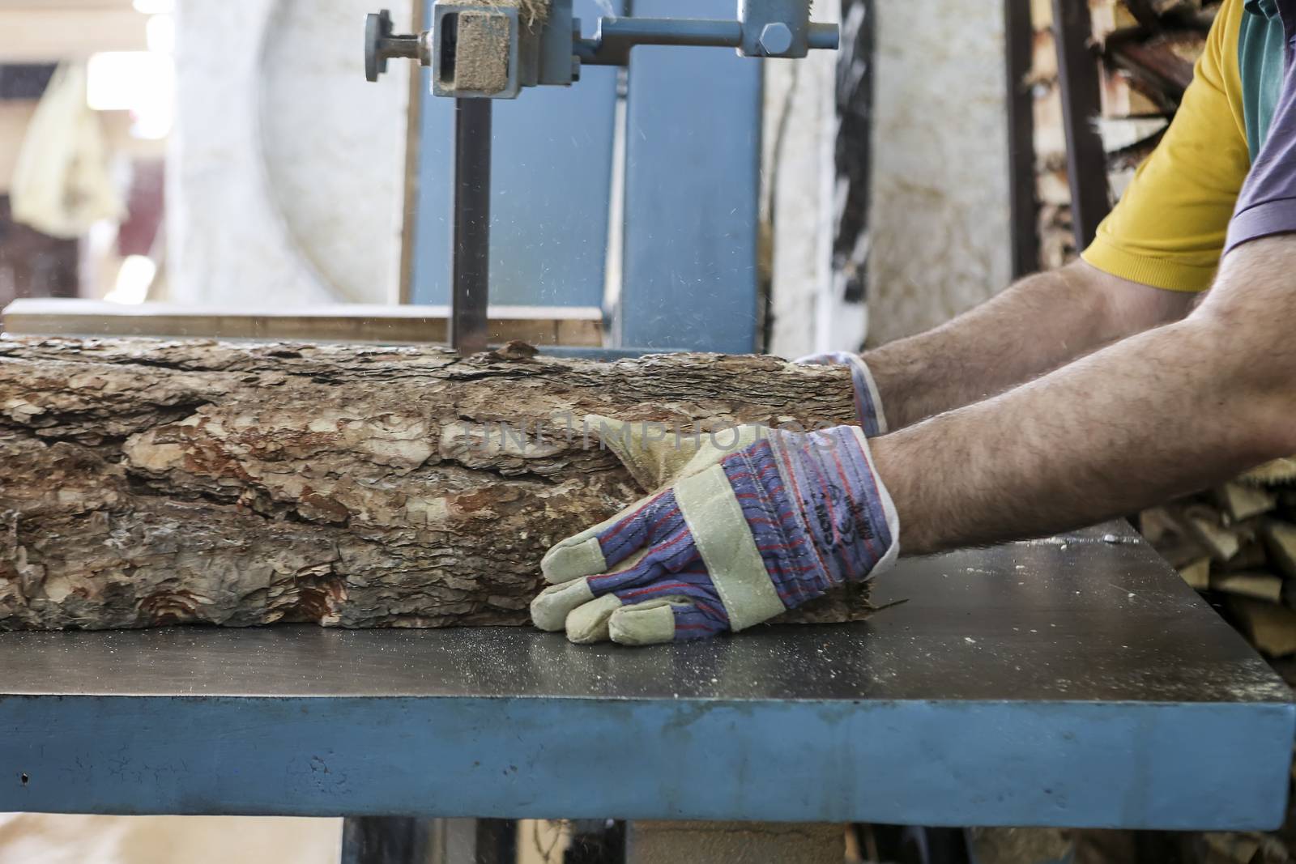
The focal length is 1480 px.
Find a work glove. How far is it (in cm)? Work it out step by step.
Location: (723, 538)
Opposite edges: (531, 605), (881, 483)
Size in the image = √((881 − 531)² + (605 − 483)²) = 371 px
Real size ≈ 21.0 cm
Distance from the camera = focal length × real size / size in the image = 1480 × 21.0 / 371 = 83.8 cm
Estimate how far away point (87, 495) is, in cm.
88.0
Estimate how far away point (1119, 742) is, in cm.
73.6
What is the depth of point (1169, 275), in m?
1.134
